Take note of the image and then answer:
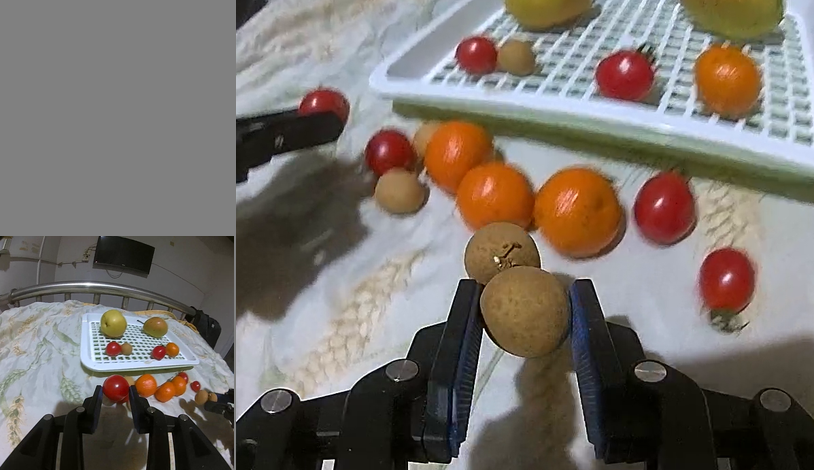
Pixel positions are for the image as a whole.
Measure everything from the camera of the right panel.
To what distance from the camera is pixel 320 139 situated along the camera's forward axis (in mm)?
192

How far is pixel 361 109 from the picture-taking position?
1.001 feet

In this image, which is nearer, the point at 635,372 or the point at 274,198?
the point at 635,372

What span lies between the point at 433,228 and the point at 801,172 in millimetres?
180

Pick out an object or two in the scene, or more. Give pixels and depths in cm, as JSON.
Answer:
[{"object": "loose oranges", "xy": [578, 214], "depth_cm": 17.0}, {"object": "brown longan", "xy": [525, 310], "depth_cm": 11.2}]

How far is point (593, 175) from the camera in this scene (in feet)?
0.578

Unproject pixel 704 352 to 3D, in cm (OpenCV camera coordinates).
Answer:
(6.9, 4.7, 14.9)

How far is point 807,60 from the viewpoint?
0.232m

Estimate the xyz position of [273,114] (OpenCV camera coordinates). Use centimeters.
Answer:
(-14.3, -6.4, 19.9)

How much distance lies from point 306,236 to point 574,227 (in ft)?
0.517

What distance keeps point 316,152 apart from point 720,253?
0.270m

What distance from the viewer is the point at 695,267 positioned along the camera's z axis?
17.3 cm

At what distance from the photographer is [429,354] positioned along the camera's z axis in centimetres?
9.0

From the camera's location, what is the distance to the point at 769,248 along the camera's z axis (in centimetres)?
16.8

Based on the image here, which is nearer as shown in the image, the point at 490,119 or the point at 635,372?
the point at 635,372

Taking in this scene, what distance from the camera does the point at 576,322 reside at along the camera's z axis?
10.8 cm

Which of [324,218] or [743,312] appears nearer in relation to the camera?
[743,312]

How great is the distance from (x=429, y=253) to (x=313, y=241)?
7.8cm
